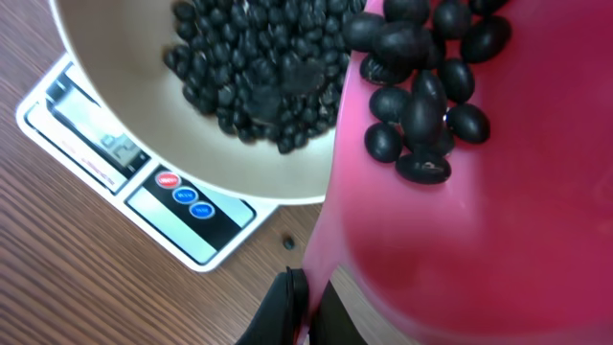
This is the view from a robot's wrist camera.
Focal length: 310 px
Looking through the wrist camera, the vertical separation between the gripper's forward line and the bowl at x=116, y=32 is 71mm up.
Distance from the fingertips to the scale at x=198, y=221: 130mm.
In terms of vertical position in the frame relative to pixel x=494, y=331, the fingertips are further up.
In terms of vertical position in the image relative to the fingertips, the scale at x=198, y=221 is further up.
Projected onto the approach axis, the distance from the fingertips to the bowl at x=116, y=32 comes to 72mm.
